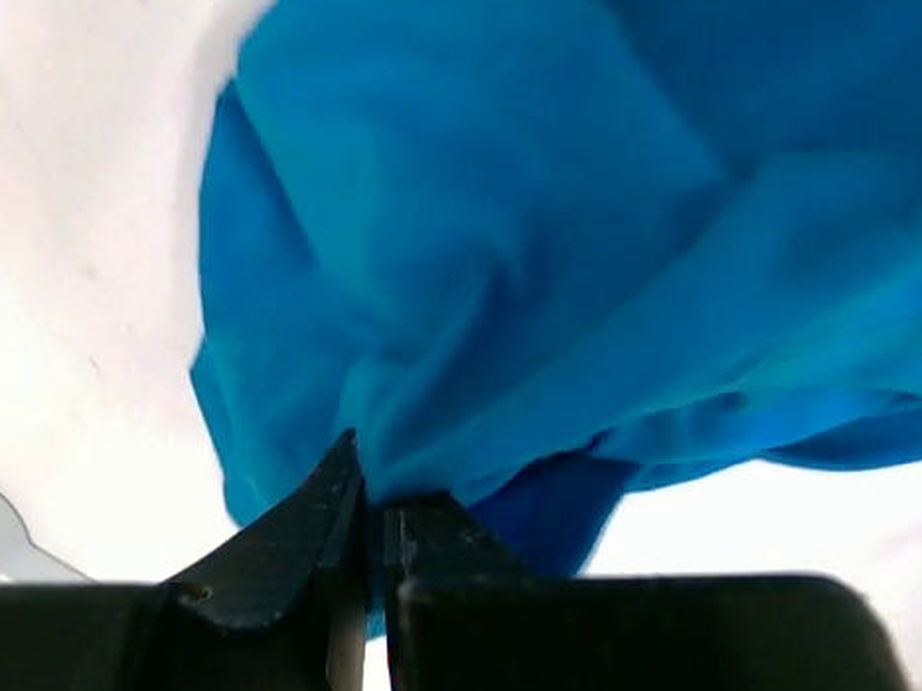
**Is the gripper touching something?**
Yes, its jaws are pinching some fabric.

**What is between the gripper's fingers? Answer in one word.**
Cloth

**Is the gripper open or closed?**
Closed on the fabric

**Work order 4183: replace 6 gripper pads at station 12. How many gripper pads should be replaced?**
The work order calls for 6 gripper pads to be replaced.

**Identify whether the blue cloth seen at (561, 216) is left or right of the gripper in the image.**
right

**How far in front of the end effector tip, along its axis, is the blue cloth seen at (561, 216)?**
~7.9cm

